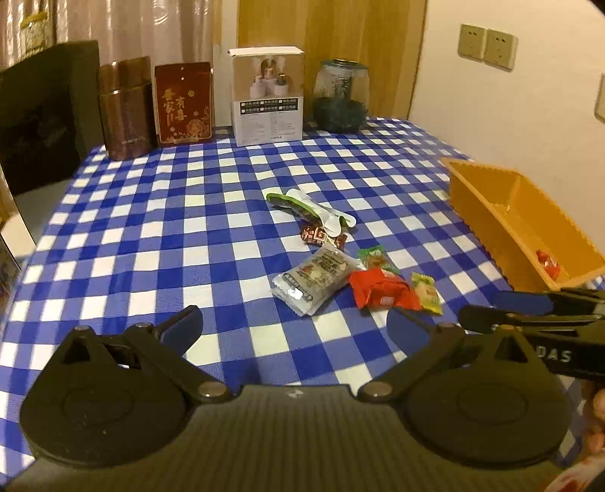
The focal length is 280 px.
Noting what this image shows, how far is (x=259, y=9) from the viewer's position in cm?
45.2

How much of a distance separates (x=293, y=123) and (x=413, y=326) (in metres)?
0.490

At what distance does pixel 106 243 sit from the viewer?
28.4 cm

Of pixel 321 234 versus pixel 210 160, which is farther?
pixel 210 160

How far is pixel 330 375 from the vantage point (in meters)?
0.195

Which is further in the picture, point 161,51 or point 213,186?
point 161,51

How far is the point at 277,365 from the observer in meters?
0.200

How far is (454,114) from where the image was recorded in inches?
23.01

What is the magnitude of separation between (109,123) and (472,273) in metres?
0.620

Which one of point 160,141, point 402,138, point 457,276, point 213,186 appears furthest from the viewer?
point 402,138

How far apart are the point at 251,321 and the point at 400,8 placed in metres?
0.794

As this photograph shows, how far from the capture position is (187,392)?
5.7cm

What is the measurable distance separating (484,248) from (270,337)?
300mm

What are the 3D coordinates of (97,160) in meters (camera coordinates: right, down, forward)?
(-0.402, -0.160, 0.457)

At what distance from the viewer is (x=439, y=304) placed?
243mm

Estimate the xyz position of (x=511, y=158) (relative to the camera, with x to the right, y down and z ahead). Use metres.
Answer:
(0.472, -0.174, 0.457)

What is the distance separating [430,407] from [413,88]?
33.95 inches

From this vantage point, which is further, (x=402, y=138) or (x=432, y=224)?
(x=402, y=138)

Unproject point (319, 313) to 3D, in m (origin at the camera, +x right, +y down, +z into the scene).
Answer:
(0.022, 0.066, 0.243)

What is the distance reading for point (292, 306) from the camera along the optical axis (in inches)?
9.21

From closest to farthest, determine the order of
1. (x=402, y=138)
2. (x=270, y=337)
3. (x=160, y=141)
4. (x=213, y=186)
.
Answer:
(x=270, y=337) → (x=213, y=186) → (x=160, y=141) → (x=402, y=138)

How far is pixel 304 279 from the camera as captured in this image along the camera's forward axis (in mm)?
246
